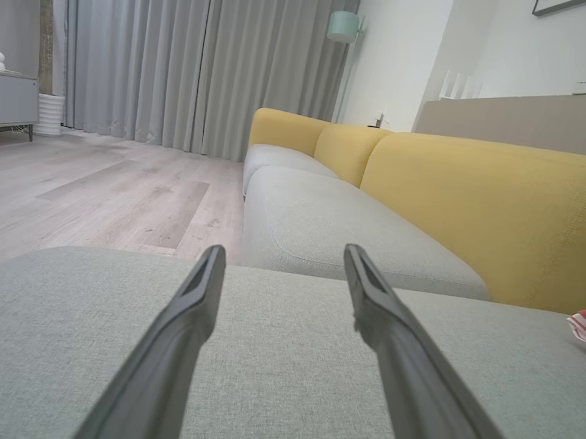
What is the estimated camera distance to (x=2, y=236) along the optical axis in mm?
975

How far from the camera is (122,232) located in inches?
48.01

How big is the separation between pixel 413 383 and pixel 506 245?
0.853 m

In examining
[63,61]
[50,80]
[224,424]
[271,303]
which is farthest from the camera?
[63,61]

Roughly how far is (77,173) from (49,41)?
1531mm

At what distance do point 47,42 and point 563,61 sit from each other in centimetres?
353.0

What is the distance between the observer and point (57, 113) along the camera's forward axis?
2.568m

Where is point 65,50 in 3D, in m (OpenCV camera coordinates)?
(-2.384, -1.774, 3.013)

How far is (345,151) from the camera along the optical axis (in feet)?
6.535

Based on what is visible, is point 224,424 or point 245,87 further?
point 245,87

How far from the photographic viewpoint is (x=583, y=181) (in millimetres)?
637

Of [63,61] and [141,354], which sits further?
[63,61]

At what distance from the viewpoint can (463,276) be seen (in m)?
0.702

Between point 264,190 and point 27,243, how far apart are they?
2.772 ft

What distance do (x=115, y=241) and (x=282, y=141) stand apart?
77.59 inches

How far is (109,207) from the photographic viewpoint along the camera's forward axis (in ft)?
4.693

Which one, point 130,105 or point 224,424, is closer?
point 224,424

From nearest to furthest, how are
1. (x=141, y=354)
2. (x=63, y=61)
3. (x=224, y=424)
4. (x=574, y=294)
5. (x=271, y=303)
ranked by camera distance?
(x=141, y=354), (x=224, y=424), (x=271, y=303), (x=574, y=294), (x=63, y=61)

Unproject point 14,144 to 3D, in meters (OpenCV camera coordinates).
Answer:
(-2.094, -0.572, 2.122)

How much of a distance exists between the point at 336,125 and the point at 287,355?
8.137ft

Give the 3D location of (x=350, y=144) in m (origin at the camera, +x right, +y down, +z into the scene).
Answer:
(0.366, -0.482, 1.959)

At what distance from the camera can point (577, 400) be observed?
0.954ft

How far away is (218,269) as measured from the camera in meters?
0.093
